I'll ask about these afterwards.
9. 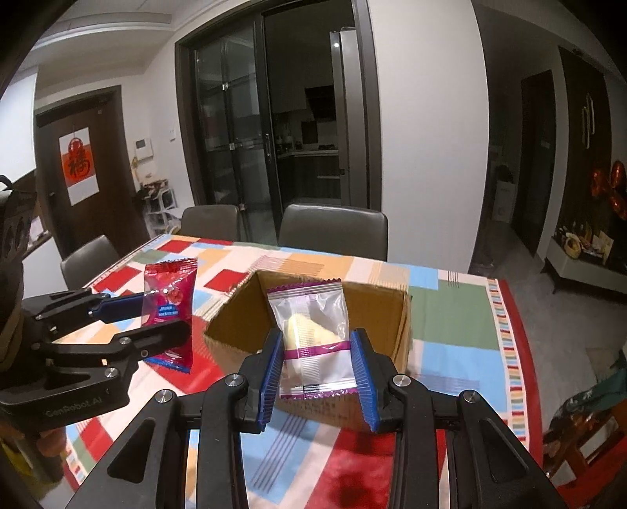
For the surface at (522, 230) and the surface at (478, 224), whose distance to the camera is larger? The surface at (522, 230).
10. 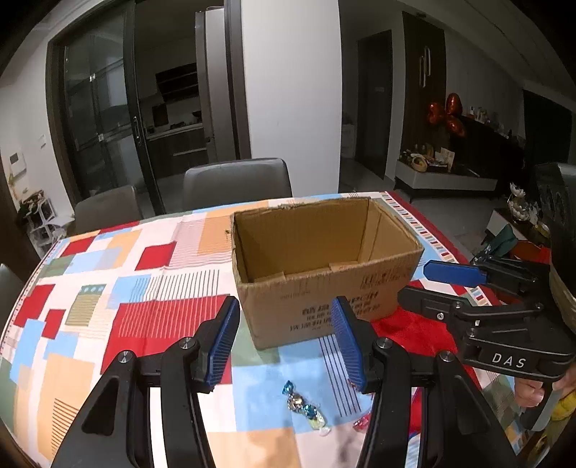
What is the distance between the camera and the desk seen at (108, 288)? About 0.40 m.
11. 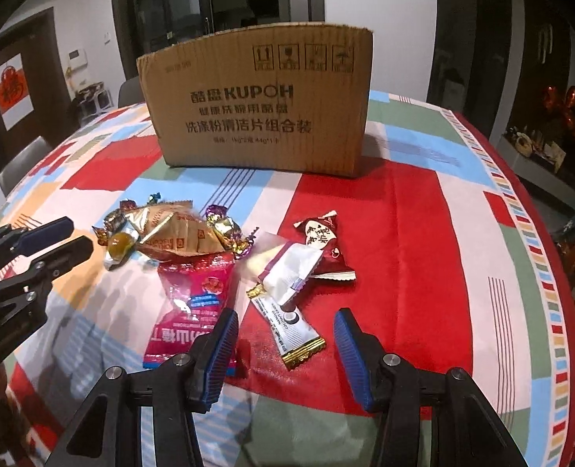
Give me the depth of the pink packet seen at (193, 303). About 0.12 m.
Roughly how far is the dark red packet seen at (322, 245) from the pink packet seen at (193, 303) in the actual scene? About 0.09 m.
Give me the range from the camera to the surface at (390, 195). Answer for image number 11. About 0.22 m.
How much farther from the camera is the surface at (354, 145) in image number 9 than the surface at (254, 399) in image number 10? 1.14 m.
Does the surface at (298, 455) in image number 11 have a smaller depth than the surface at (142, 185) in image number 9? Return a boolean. True
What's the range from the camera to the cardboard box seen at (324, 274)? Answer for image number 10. About 0.22 m.
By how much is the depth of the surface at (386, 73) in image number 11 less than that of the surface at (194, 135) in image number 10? 1.76 m.
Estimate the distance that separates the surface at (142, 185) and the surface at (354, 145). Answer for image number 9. About 1.94 m.
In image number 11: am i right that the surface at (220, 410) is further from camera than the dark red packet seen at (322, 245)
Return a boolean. False
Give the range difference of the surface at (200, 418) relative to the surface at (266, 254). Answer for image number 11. About -0.06 m.
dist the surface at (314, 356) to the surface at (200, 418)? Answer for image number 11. About 0.08 m.
